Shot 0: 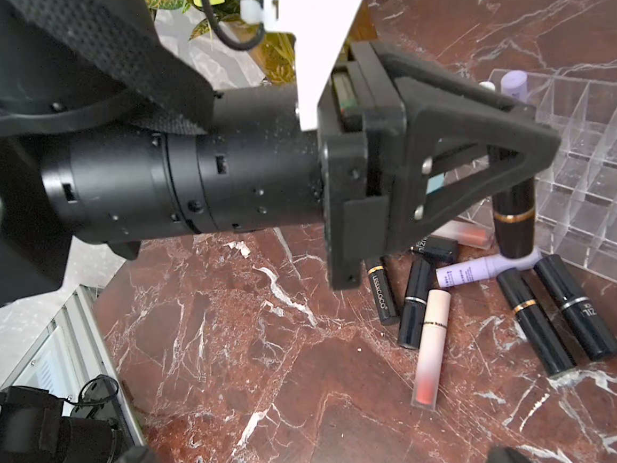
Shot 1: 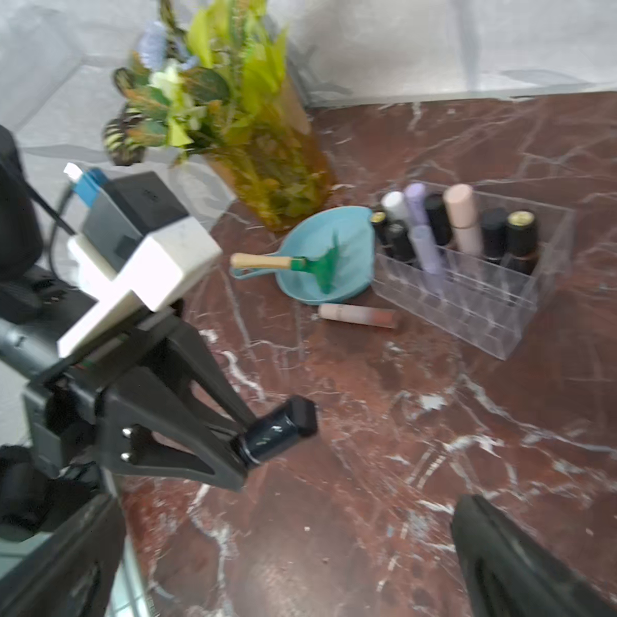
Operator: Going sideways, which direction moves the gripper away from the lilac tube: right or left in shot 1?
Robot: Left
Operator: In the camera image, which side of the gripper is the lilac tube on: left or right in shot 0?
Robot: Right
